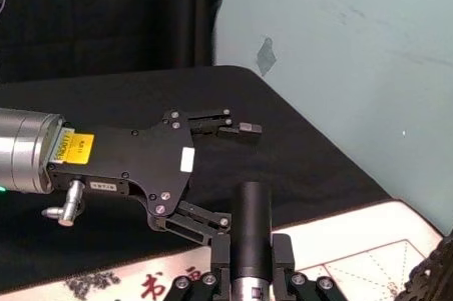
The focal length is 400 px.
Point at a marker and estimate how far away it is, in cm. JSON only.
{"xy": [252, 231], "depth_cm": 16.2}
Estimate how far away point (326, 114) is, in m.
0.568
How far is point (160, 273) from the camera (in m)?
0.343
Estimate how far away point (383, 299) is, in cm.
33.3
